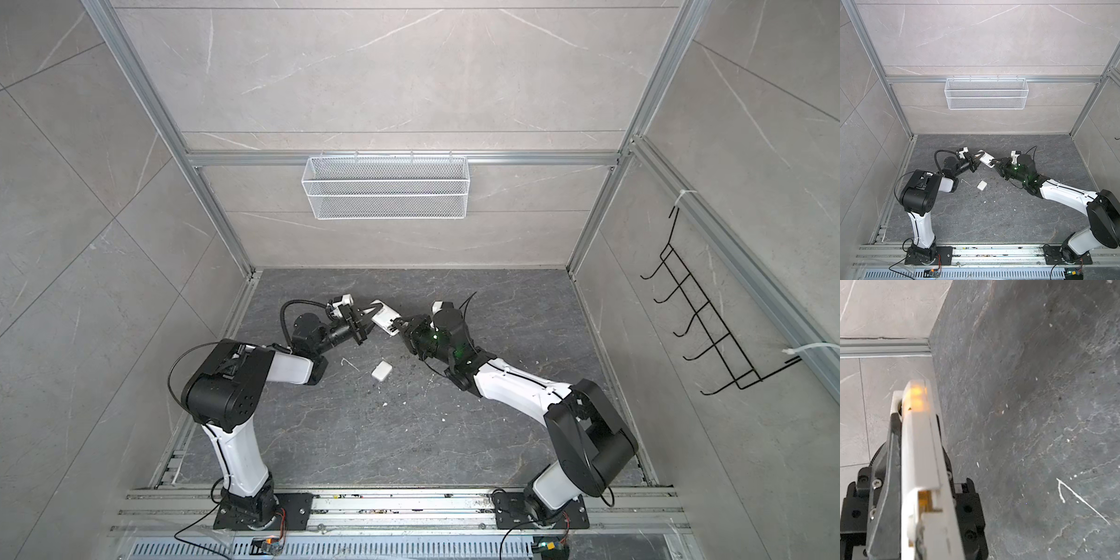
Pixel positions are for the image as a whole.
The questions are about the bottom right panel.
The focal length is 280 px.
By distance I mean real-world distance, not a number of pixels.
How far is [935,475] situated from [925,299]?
0.600m

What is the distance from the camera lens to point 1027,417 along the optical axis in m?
0.376

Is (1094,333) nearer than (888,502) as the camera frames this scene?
No

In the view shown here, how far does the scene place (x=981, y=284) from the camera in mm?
450

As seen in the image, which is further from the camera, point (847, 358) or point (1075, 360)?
point (847, 358)

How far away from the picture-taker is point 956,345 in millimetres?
557

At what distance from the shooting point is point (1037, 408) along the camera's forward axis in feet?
1.174

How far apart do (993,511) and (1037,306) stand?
301mm

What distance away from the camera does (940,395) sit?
66.4cm

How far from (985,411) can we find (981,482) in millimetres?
125

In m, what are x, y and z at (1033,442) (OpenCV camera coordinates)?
(0.062, 0.026, 0.369)

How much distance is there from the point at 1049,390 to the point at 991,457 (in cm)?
17.2

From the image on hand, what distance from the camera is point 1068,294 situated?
30.0cm

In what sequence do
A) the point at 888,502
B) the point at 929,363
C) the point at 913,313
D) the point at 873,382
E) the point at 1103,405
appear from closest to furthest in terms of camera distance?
1. the point at 888,502
2. the point at 1103,405
3. the point at 913,313
4. the point at 873,382
5. the point at 929,363

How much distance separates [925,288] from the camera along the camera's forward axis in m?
0.588

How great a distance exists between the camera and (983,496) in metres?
0.509

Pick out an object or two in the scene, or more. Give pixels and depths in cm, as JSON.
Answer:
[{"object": "remote", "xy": [928, 477], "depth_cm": 9.6}]

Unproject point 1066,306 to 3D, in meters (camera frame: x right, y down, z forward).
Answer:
(0.083, -0.106, 0.304)
